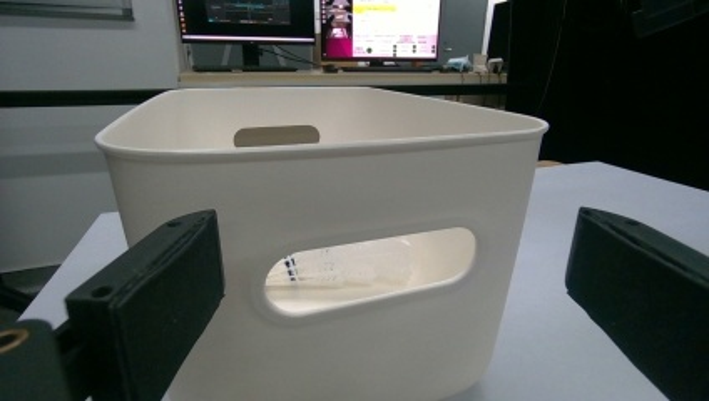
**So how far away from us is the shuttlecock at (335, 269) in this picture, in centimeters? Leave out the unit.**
29.9

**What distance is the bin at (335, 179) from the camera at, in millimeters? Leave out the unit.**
120

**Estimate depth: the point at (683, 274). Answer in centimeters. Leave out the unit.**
6.3

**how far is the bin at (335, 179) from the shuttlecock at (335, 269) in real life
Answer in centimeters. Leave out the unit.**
19.0

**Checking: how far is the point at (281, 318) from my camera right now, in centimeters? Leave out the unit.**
13.4

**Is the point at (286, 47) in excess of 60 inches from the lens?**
yep

